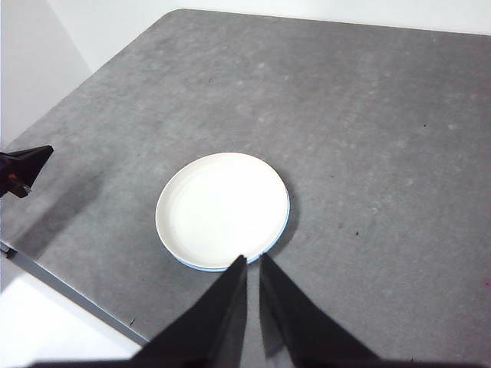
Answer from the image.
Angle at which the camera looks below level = 50 deg
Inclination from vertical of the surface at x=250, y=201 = 86 deg
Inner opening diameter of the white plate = 20 cm
